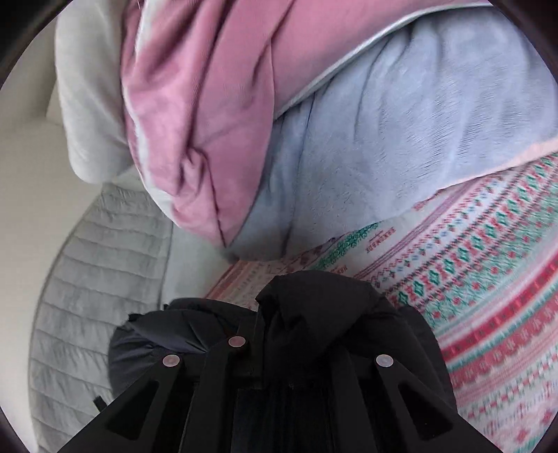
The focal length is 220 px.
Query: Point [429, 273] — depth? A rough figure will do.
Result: 15 cm from the camera.
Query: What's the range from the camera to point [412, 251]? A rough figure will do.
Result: The camera is 17 cm from point [412, 251].
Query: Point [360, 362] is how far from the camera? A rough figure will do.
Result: 7 cm or so.
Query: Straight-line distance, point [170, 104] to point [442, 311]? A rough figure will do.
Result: About 25 cm apart.
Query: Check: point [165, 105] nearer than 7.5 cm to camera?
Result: no
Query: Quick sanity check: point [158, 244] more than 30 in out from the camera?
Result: yes
